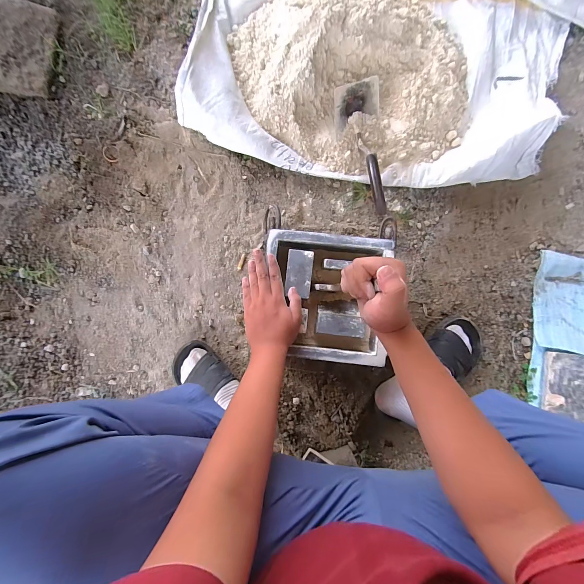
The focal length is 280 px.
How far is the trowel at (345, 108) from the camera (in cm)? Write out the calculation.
Opposite edges: (370, 76), (379, 217)
Real span ≈ 31.9 cm
Span in the image = √((379 - 370)² + (217 - 76)²) = 141 px
Depth = focal length · real span / span in the image = 280 · 31.9 / 141 = 63.3 cm
